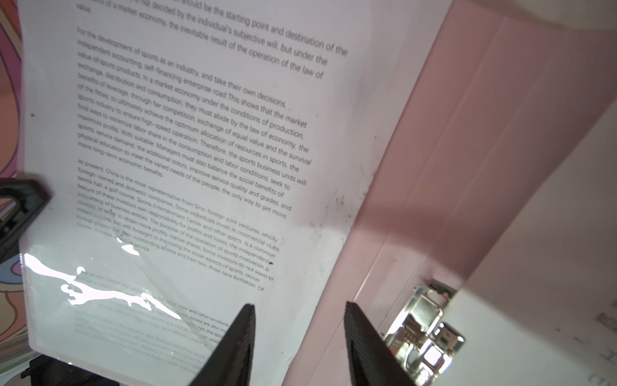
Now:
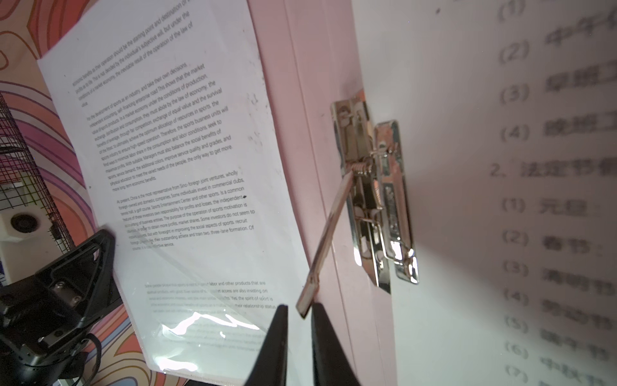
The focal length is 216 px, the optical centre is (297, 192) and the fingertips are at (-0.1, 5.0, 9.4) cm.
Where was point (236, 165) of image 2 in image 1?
[279, 233]
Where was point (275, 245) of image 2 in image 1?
[276, 315]
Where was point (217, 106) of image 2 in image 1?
[294, 173]
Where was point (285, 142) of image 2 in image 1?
[345, 253]
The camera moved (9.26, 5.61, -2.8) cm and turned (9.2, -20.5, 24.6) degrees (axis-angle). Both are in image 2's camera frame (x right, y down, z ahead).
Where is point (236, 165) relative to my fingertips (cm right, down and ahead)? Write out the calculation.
Match in image 1: (279, 233)
Lens distortion: small
Corrected for the turn = (279, 233) rotated by (-9.2, 20.5, -24.6) degrees = (386, 259)
Shift in x = 386 - 236 = 150 px
Pixels from centre = 386 - 297 = 89 px
Depth = (focal length * move right - pixels from centre * move ahead) / shift = (216 * 9.26 - 89 * (-2.8)) / 150 = (2000.16 - (-249.2)) / 150 = 2249.36 / 150 = 15.0 cm
Right of the camera = (x - centre x) * depth / focal length = (236 - 297) * 15.0 / 216 = -4.2 cm
Down from the camera = (y - centre y) * depth / focal length = (165 - 192) * 15.0 / 216 = -1.9 cm
From the fingertips = (right, down, depth) - fingertips = (-4.2, -1.9, 15.0) - (-0.1, 5.0, 9.4) = (-4.1, -6.9, 5.6) cm
Between the fingers? no
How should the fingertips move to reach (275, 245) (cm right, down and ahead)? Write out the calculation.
Match in image 1: (276, 315)
Lens distortion: small
Corrected for the turn = (276, 315) rotated by (-9.2, 20.5, -24.6) degrees = (429, 357)
Shift in x = 429 - 275 = 154 px
Pixels from centre = 429 - 297 = 132 px
Depth = (focal length * move right - pixels from centre * move ahead) / shift = (216 * 9.26 - 132 * (-2.8)) / 154 = (2000.16 - (-369.6)) / 154 = 2369.76 / 154 = 15.4 cm
Right of the camera ~ -1.6 cm
Down from the camera ~ 3.6 cm
From the fingertips = (right, down, depth) - fingertips = (-1.6, 3.6, 15.4) - (-0.1, 5.0, 9.4) = (-1.5, -1.4, 6.0) cm
Between the fingers? no
